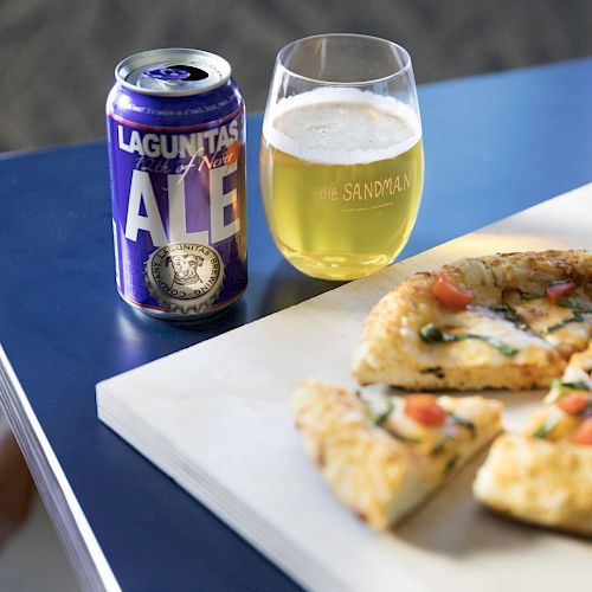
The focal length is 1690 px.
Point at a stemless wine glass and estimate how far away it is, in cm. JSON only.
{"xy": [341, 154], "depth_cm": 81.5}
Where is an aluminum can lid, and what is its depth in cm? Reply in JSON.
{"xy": [173, 72], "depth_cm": 79.0}
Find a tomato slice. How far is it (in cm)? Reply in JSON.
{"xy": [450, 293], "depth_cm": 81.1}
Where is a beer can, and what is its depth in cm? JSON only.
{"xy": [178, 181], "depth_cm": 79.3}
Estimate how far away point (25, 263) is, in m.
0.909
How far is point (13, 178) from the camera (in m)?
0.992
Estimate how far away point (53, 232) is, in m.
0.940
